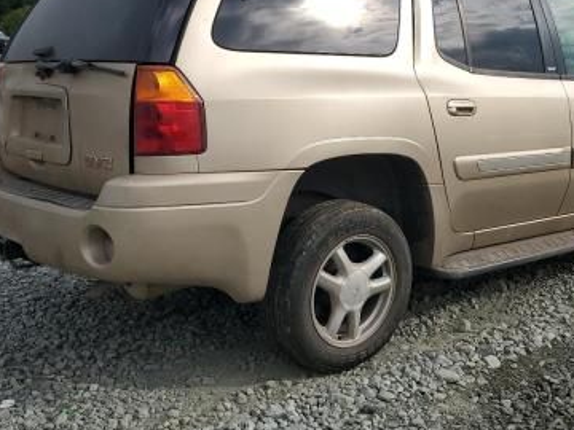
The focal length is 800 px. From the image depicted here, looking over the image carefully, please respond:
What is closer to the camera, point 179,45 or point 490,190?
point 179,45

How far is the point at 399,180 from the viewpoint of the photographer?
3573 mm

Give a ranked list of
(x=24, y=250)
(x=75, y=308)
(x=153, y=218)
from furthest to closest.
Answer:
1. (x=75, y=308)
2. (x=24, y=250)
3. (x=153, y=218)

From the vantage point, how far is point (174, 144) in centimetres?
285

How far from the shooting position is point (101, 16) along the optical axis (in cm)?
324

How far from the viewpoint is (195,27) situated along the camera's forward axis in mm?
2905

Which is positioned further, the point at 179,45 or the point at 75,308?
the point at 75,308

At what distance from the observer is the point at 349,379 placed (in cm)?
328

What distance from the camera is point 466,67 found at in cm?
362

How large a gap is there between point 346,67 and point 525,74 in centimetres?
117

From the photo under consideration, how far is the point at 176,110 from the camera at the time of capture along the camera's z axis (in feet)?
9.31

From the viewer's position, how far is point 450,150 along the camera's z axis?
3.49 metres

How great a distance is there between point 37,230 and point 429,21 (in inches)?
73.9

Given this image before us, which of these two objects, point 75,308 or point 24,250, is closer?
point 24,250

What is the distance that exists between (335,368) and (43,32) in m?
1.91

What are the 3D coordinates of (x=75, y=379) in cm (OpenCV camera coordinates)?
(-84, 66, 337)

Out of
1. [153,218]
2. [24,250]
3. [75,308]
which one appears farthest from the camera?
[75,308]

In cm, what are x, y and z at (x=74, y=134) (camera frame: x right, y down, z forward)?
(-81, -31, 315)

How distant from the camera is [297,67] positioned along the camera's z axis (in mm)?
3062

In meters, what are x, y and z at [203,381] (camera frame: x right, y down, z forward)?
(-0.33, 0.67, 3.32)

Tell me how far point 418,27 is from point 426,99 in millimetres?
348

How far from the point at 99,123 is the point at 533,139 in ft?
6.74

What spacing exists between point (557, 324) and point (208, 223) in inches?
73.3
